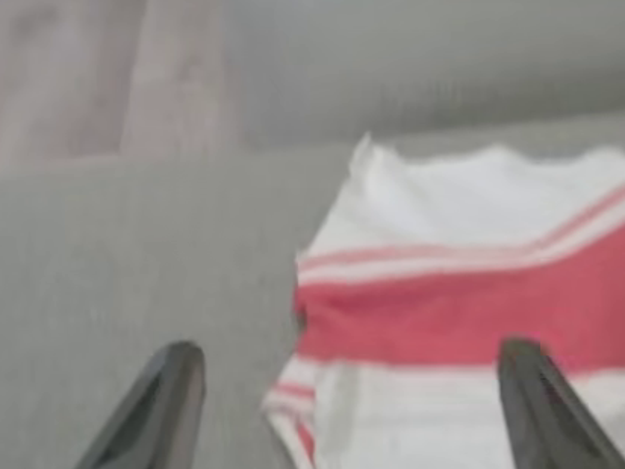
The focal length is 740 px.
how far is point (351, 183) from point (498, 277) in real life It comes to 10.0 centimeters.
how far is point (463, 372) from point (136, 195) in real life It comes to 19.8 centimeters.
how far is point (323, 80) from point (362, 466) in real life It comes to 51.4 centimeters.
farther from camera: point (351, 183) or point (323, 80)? The farther one is point (323, 80).
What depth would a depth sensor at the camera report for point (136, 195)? Maybe 36.6 centimeters.
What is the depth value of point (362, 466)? I'd say 21.0 centimeters.
